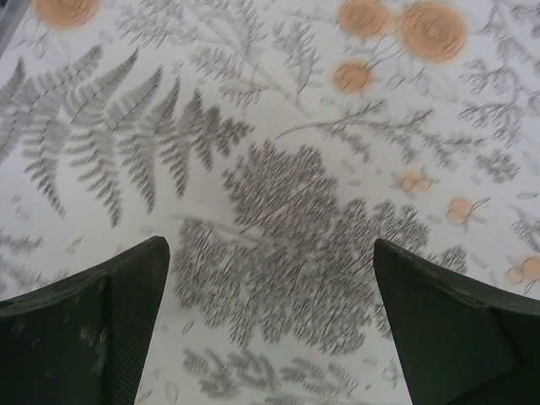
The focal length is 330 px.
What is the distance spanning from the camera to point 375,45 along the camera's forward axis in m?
0.190

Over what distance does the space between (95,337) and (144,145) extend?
117 mm

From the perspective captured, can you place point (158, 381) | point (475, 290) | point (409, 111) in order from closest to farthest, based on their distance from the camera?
point (475, 290) → point (158, 381) → point (409, 111)

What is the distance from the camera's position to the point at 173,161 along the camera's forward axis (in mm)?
180

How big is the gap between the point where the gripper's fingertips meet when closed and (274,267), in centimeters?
2.6

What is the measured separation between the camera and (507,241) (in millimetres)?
173

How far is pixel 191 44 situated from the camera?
0.627ft

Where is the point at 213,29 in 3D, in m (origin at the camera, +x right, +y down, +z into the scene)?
(-0.031, -0.101, 0.192)

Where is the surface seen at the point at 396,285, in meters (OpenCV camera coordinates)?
(0.047, 0.030, 0.121)

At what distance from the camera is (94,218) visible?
0.576ft

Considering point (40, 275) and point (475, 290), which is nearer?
point (475, 290)

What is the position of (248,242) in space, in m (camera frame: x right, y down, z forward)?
(-0.010, 0.021, 0.173)

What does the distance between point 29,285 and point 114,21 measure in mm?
156

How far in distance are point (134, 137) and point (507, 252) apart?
0.687ft

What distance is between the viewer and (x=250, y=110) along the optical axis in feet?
0.605

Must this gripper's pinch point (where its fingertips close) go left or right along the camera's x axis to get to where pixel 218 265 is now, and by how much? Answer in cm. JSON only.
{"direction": "left", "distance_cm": 2.6}

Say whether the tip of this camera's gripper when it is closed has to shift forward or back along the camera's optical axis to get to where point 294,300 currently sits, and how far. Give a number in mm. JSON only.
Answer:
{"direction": "forward", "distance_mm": 19}

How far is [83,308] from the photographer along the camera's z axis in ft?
0.273

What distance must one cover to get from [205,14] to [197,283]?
0.154 meters

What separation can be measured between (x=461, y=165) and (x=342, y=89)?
0.256 ft

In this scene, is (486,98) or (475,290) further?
(486,98)

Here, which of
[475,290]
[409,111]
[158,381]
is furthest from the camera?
[409,111]

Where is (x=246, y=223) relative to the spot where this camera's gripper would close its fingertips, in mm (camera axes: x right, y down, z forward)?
(-12, -8, 26)

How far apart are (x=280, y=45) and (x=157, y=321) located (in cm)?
16.6

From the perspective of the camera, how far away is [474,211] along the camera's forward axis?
0.575ft

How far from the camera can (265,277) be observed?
0.559ft
